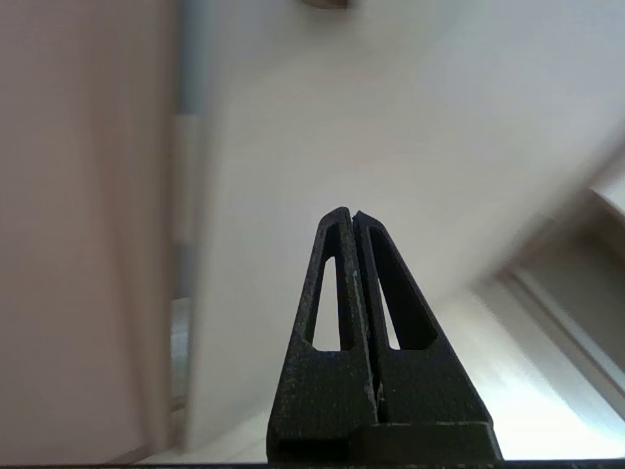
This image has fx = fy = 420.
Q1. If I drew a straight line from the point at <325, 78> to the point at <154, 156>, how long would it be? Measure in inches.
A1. 6

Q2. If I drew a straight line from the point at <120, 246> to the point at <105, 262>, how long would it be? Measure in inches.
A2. 1

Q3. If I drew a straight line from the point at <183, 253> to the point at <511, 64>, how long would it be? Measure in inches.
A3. 14

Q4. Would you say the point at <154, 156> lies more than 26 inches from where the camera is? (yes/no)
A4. No.

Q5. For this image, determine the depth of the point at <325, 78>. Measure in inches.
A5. 12

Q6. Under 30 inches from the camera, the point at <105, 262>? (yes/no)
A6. Yes.

